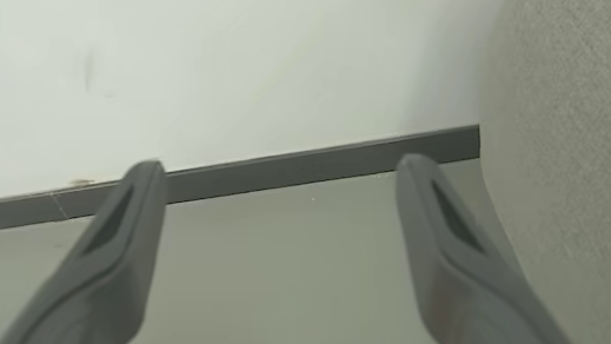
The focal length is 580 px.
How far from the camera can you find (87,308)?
75 millimetres

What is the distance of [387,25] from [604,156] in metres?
0.247

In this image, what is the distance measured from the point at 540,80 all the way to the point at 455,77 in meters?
0.217

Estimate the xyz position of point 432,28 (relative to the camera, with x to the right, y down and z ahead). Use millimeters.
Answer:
(102, -115, 473)

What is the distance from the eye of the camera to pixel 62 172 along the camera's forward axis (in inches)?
22.29

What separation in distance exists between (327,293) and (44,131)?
0.300 m

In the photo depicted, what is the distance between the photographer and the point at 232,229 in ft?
1.896

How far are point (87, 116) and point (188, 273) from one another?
17.5cm

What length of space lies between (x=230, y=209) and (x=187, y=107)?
12.8 centimetres

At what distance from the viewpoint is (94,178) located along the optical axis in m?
0.574

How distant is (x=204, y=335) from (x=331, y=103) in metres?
0.233

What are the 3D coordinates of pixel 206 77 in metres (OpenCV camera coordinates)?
(-0.083, -0.081, 0.490)

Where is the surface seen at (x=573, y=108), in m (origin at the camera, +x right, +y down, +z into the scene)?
(0.120, -0.029, 0.272)

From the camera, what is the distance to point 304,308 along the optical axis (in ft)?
1.678

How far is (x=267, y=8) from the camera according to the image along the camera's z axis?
1.465 feet

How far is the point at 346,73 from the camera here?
50.0 centimetres

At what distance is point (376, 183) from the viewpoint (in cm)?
59.2

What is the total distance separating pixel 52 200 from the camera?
1.933 ft
